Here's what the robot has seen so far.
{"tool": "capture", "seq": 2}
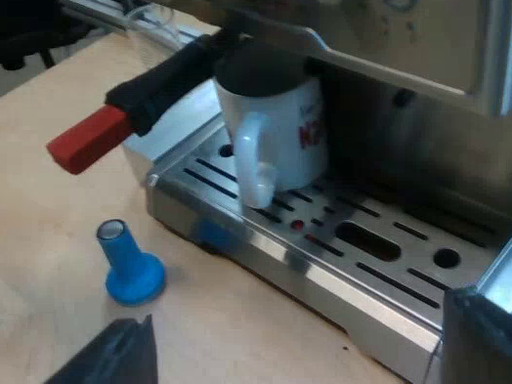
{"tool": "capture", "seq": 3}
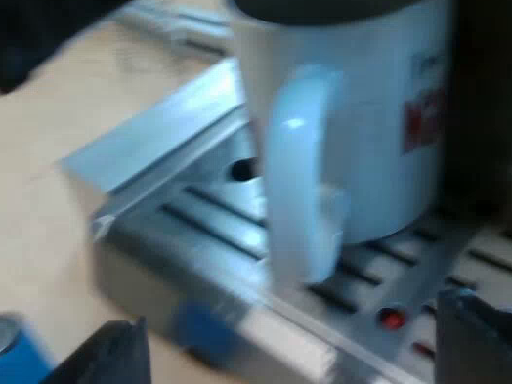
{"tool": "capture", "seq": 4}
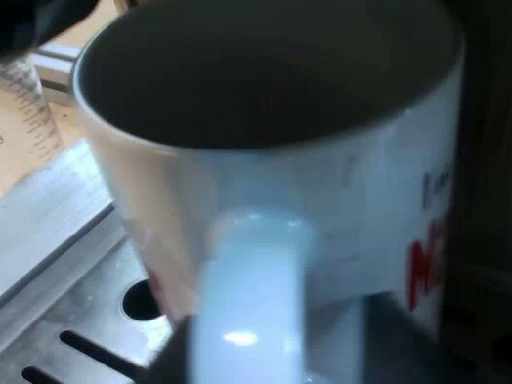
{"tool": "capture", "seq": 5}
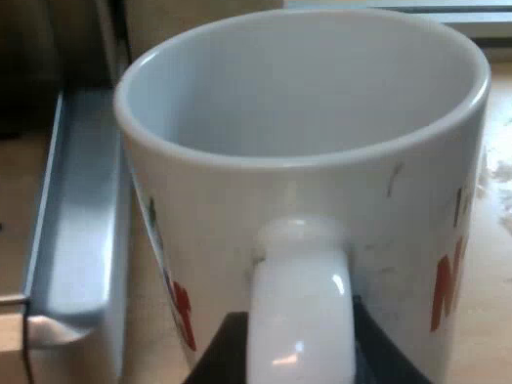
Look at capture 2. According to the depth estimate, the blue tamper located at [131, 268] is 49.2 centimeters from the camera.
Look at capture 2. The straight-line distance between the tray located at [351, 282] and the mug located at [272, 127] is 12.8 centimeters.
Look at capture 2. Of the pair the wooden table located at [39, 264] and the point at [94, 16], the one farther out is the point at [94, 16].
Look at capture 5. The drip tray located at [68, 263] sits 20.0 centimeters from the camera.
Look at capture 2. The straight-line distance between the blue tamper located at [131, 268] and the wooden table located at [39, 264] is 11.6 centimeters.
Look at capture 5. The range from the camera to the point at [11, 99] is 25.4 centimeters.
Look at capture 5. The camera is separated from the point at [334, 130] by 16.9 centimeters.
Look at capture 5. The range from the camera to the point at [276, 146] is 17.4 centimeters.
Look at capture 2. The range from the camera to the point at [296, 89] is 43.3 centimeters.
